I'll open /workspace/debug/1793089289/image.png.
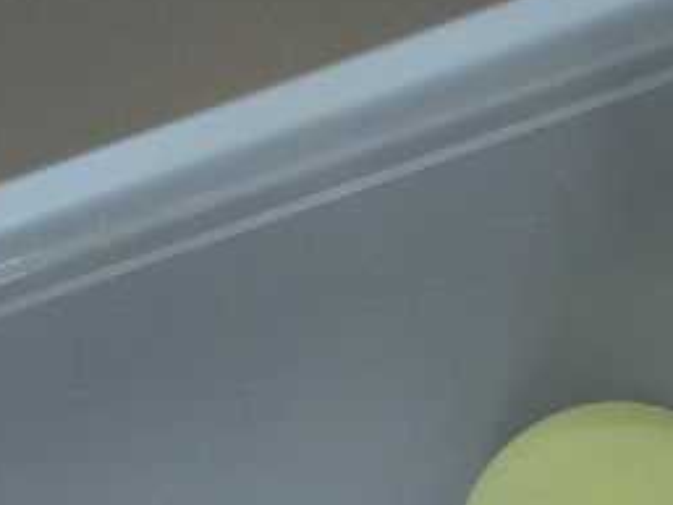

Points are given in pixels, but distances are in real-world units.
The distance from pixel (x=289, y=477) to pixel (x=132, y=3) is 9 cm.
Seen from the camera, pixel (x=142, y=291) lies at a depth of 23 cm.
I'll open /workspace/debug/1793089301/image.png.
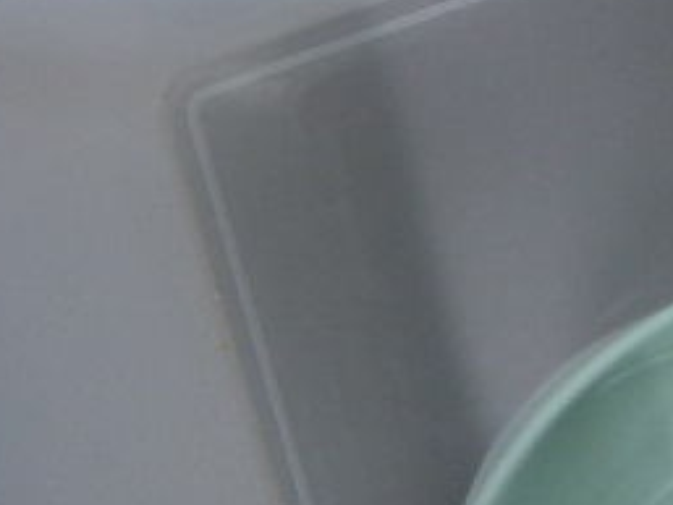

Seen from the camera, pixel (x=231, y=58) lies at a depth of 25 cm.
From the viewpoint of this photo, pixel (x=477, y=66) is 23 cm away.
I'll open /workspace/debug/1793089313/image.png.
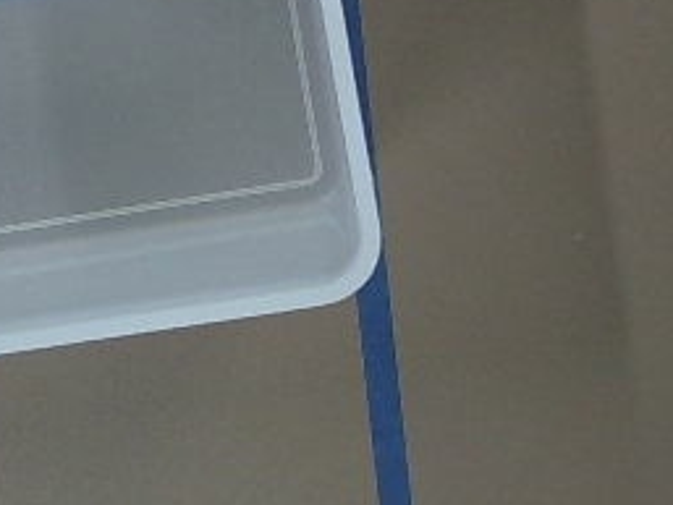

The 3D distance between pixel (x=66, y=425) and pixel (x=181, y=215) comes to 7 cm.
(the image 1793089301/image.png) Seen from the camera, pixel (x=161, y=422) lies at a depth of 23 cm.
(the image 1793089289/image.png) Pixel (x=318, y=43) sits 23 cm from the camera.
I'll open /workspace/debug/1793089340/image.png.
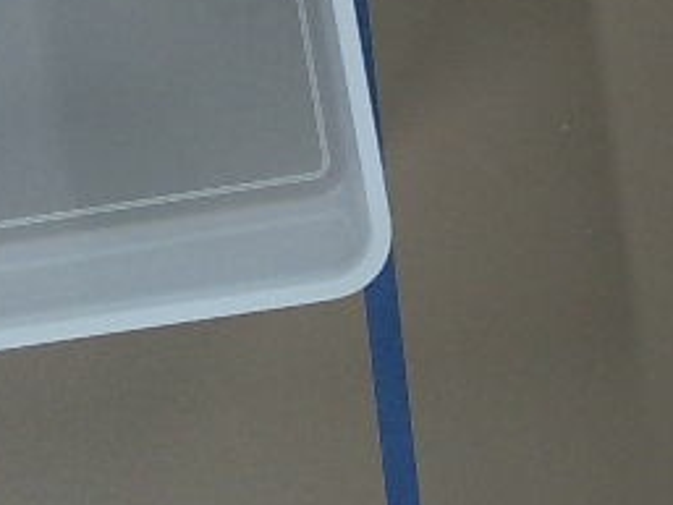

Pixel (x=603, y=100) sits 35 cm from the camera.
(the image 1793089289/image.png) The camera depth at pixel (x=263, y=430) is 24 cm.
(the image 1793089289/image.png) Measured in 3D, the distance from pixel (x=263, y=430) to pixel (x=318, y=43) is 7 cm.
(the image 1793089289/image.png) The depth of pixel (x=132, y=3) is 23 cm.
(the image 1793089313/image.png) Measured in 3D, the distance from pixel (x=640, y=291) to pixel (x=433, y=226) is 7 cm.
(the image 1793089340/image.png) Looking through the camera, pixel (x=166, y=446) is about 37 cm away.
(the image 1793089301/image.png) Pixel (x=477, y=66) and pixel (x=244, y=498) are 10 cm apart.
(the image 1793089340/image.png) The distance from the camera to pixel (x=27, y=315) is 28 cm.
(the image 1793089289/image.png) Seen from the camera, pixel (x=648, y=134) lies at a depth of 22 cm.
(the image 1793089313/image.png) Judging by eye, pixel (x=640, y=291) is 36 cm from the camera.
